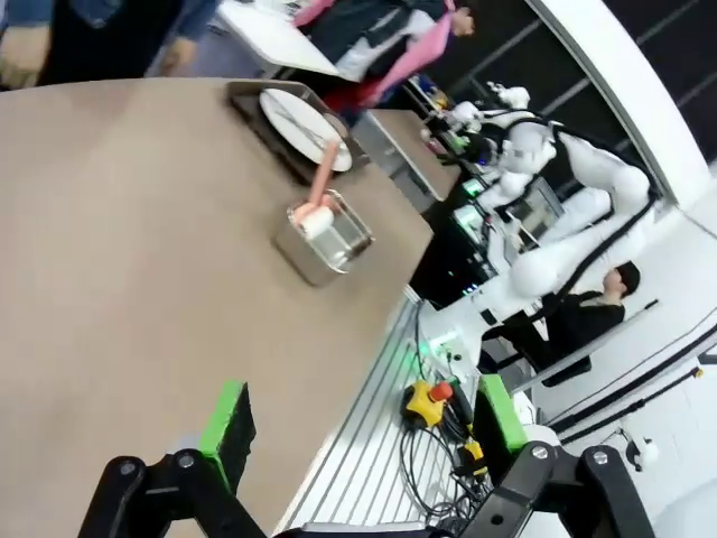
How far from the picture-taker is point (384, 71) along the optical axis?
6.301 ft

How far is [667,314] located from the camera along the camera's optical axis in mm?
2892

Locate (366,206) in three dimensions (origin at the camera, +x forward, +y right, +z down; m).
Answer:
(0.923, 0.021, -0.157)

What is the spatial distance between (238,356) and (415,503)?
50.5 centimetres

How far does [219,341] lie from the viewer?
1.388 ft

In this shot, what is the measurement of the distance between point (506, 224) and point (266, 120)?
2372 mm

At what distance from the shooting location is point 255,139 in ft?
2.38

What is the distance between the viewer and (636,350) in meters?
2.90

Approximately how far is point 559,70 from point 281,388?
4863 millimetres

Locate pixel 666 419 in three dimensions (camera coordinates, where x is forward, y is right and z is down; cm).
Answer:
(220.5, 222.9, 104.4)

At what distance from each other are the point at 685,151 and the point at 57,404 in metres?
5.44

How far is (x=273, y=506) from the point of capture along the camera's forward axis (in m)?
0.35

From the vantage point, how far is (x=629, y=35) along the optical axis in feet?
10.61

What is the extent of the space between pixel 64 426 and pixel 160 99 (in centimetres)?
52.7

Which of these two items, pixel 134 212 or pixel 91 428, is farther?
pixel 134 212

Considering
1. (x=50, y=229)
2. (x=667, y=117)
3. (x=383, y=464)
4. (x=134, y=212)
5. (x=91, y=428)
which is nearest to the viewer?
(x=91, y=428)

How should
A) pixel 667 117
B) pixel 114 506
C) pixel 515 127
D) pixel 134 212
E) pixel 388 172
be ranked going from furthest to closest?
pixel 667 117 → pixel 388 172 → pixel 515 127 → pixel 134 212 → pixel 114 506

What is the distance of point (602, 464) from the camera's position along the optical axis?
9.1 cm

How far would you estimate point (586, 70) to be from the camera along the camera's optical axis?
373.8 cm

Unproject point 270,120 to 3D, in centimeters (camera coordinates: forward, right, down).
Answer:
(77.5, -17.8, -31.5)

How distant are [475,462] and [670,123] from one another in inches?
187.16

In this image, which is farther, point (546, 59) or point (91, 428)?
point (546, 59)

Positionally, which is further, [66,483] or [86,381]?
[86,381]
